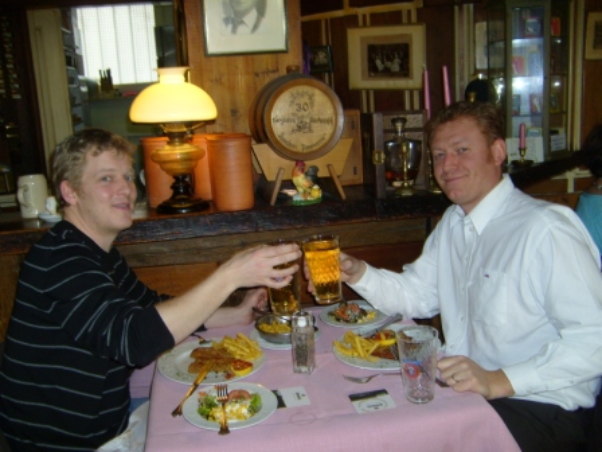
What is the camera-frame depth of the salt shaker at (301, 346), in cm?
146.0
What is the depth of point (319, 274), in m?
1.36
